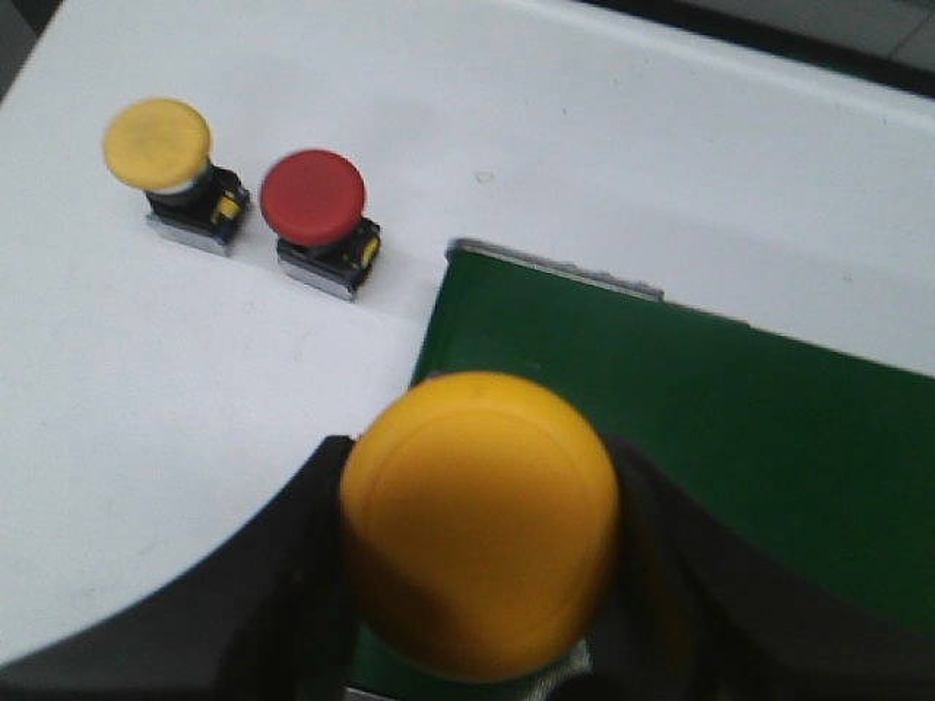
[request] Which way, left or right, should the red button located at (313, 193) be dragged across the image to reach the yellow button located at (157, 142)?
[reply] Left
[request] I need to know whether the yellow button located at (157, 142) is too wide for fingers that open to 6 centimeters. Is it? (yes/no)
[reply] No
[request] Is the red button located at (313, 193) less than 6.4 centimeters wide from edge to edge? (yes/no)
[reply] Yes
